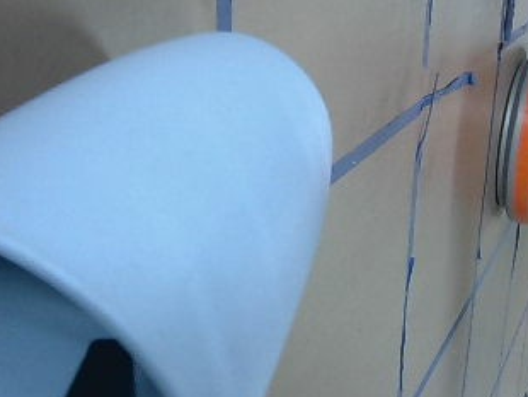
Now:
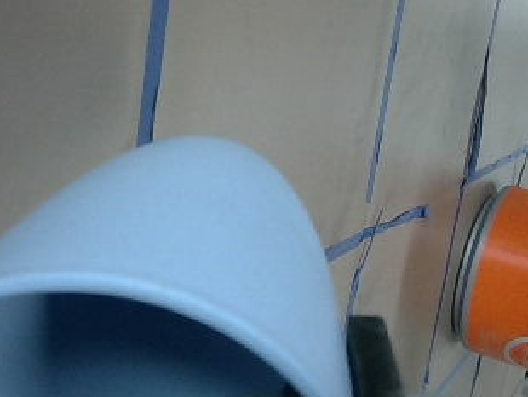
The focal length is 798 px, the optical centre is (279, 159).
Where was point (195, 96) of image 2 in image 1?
out of view
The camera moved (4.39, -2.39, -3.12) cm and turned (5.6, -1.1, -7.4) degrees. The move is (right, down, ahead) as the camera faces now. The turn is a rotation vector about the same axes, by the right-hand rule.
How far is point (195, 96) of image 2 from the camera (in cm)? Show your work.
Same point in image 1: out of view, so can't triangulate
Estimated depth ≈ 31.8 cm
